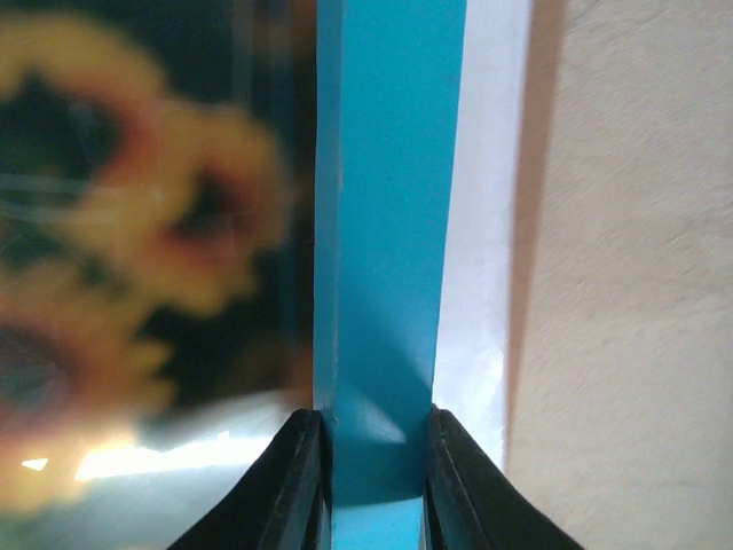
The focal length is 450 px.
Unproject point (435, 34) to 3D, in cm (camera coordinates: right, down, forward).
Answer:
(1.0, -3.7, 6.7)

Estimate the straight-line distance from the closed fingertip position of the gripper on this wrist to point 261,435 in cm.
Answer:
3.2

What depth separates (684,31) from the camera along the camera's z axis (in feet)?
0.460

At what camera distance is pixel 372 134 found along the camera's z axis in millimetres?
69

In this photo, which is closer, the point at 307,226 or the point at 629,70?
the point at 307,226

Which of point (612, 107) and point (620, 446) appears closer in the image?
point (612, 107)

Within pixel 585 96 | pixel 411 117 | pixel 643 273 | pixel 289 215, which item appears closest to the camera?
pixel 411 117

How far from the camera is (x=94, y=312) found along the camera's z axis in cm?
9.1

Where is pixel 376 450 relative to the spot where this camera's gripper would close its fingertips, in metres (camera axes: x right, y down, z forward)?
(0.000, -0.001, -0.012)

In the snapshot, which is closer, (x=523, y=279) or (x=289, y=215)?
(x=289, y=215)

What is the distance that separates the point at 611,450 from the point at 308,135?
0.165 m

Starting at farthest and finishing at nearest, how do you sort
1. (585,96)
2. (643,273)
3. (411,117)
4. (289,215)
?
(643,273)
(585,96)
(289,215)
(411,117)

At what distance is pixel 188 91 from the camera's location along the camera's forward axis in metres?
0.088

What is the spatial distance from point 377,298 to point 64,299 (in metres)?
0.064

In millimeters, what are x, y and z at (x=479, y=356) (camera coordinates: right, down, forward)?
(33, 24, 132)

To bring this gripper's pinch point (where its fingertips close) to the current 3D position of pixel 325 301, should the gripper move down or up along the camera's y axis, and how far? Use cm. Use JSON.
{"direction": "up", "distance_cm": 2.9}

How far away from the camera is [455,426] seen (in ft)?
0.264

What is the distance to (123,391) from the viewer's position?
0.316 ft

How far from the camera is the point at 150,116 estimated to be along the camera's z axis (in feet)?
0.287

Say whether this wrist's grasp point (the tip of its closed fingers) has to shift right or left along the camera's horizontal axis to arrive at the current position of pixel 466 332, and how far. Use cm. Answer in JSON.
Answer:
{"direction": "right", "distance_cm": 2.7}

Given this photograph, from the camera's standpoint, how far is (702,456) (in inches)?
7.92

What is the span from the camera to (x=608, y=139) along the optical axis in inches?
5.43

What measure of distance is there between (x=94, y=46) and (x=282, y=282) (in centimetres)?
5.8

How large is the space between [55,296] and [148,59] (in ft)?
0.164

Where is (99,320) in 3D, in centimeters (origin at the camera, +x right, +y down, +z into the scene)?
(-5.6, 0.9, 9.2)

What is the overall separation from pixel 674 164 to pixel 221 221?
150 mm
